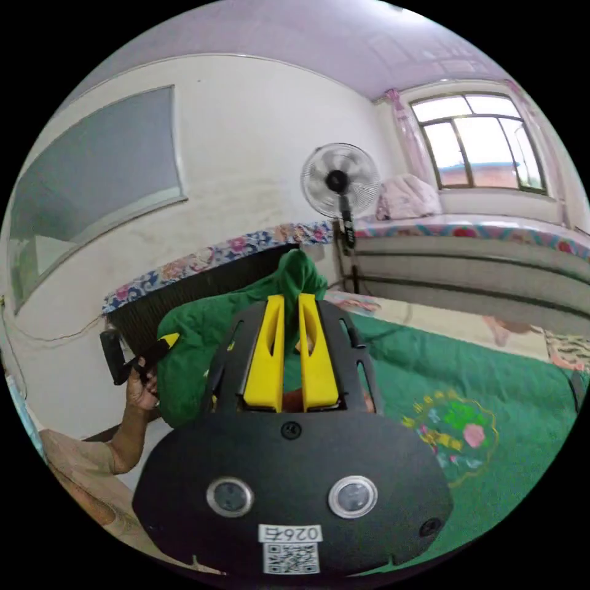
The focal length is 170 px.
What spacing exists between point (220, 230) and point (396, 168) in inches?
131.45

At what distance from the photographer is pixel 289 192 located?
1.298 m

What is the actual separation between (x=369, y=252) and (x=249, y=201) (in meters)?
1.105

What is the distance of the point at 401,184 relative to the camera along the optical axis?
1.798 metres

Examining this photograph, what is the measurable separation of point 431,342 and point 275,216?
1.306 metres

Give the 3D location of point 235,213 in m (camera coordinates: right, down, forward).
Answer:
(-0.435, -0.598, 1.103)

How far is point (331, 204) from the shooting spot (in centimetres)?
107.5

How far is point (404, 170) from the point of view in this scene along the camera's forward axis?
89.41 inches

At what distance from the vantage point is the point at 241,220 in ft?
3.739

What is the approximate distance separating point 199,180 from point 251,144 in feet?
1.782

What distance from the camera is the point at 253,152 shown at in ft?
3.466

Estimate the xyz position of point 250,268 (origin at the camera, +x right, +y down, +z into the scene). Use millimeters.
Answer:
(-303, -194, 1112)

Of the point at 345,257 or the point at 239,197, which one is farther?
the point at 345,257

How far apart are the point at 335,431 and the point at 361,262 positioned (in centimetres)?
167.1

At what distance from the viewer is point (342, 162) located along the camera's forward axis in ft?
2.776

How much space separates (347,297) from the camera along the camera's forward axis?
1116mm

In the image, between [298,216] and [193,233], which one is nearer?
[193,233]

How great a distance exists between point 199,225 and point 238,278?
1.494 feet

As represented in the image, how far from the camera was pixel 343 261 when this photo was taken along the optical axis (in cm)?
173.8

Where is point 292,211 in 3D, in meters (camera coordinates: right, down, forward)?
(-0.030, -0.726, 1.345)

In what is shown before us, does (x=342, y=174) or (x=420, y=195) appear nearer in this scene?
(x=342, y=174)
